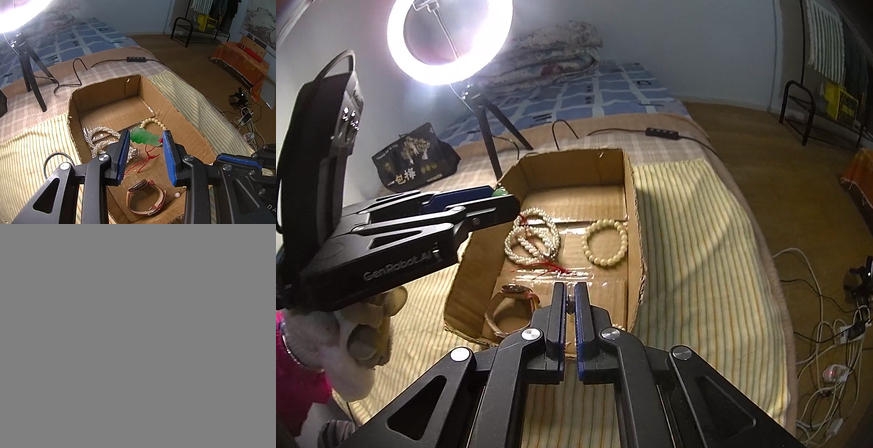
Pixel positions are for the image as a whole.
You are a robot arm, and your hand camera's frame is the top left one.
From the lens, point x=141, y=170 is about 207 millimetres away.
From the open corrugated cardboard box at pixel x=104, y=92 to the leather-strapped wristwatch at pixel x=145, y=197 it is 219 millimetres.
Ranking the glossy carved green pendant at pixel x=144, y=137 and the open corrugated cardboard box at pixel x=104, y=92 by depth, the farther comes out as the open corrugated cardboard box.
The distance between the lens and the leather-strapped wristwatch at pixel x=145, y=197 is 175 millimetres.
